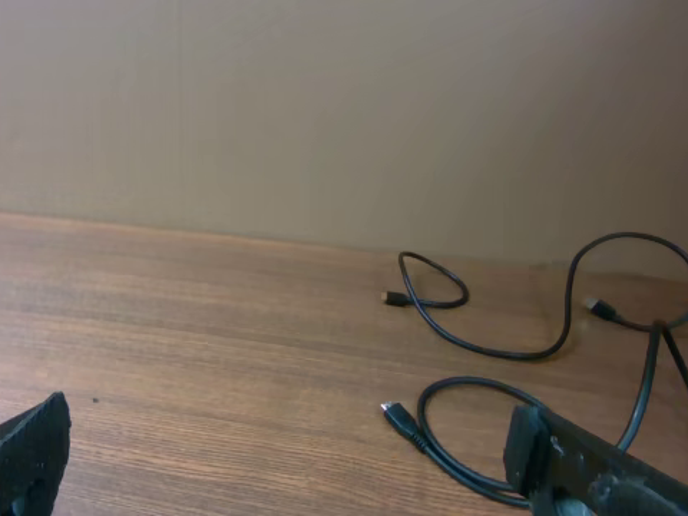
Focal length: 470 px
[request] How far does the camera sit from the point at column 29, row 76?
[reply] ~54.9 centimetres
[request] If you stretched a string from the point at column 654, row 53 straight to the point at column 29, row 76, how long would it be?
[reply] ~73.2 centimetres
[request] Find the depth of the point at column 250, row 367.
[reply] ~39.1 centimetres
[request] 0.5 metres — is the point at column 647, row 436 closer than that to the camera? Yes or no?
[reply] yes
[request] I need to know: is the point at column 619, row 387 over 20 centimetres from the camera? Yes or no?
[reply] yes
